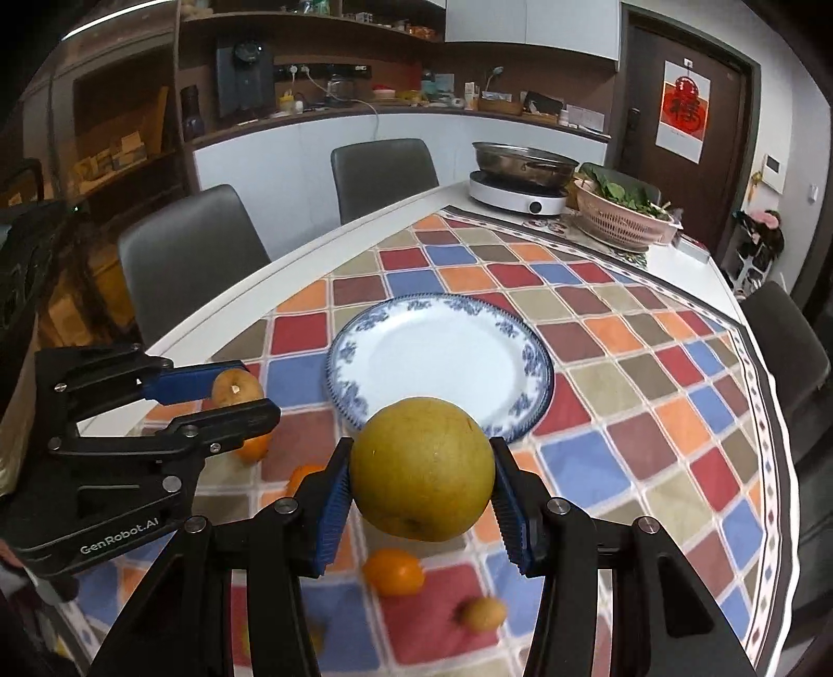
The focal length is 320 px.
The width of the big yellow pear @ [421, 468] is 4.5 cm.
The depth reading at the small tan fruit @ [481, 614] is 14.2 cm.
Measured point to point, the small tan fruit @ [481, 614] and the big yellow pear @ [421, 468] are 13.6 cm apart.
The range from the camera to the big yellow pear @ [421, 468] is 8.6 cm.
